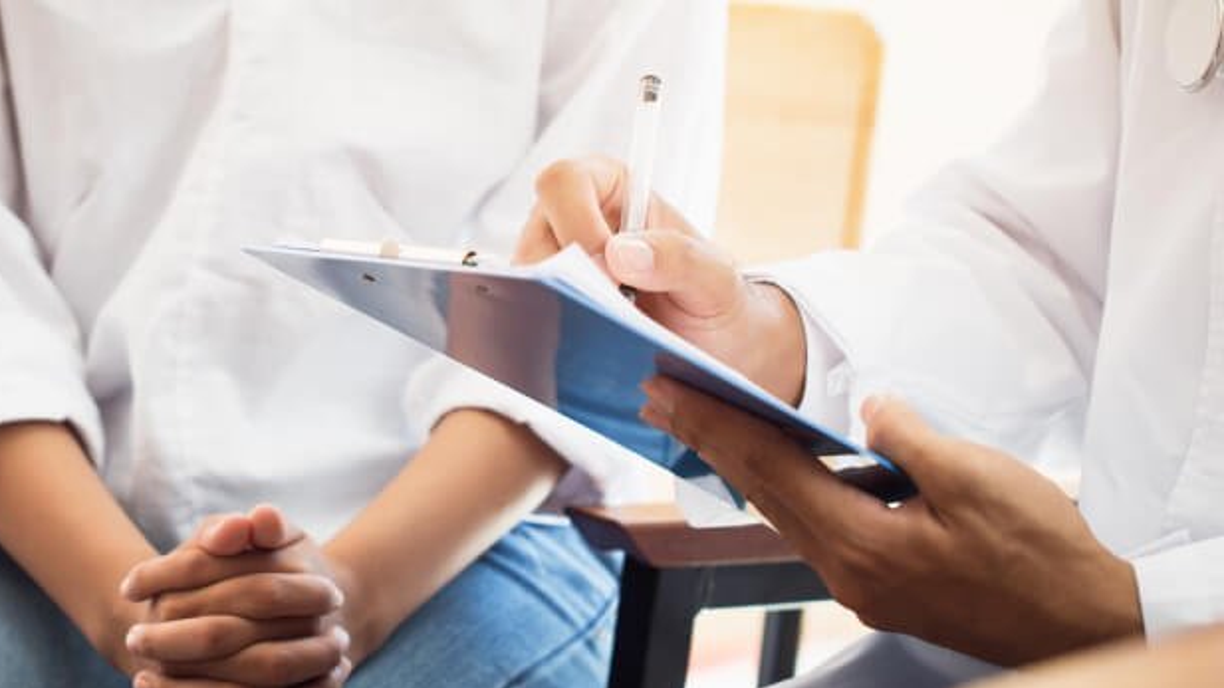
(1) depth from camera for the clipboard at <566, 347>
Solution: 672 mm
